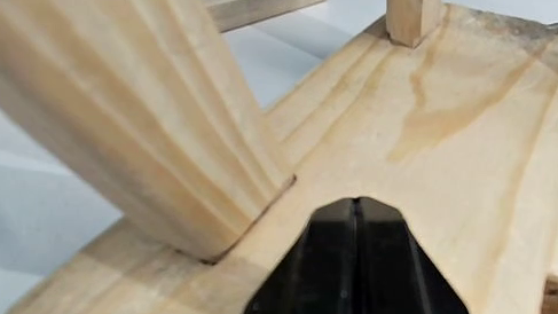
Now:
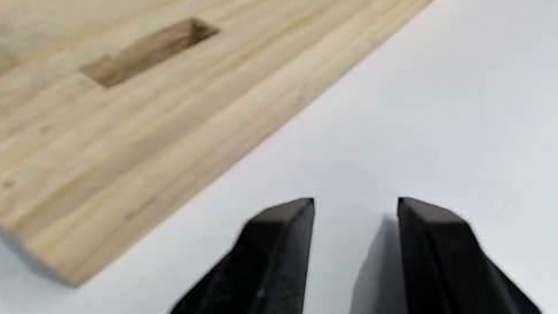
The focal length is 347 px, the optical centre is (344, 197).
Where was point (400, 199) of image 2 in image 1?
out of view
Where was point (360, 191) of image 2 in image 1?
out of view
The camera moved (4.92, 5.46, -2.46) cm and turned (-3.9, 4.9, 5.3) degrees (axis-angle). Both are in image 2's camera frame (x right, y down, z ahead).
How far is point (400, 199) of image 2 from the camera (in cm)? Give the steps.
Same point in image 1: out of view, so can't triangulate
Depth: about 9.7 cm
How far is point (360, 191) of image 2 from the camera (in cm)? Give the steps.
Same point in image 1: out of view, so can't triangulate
Depth: about 10.7 cm
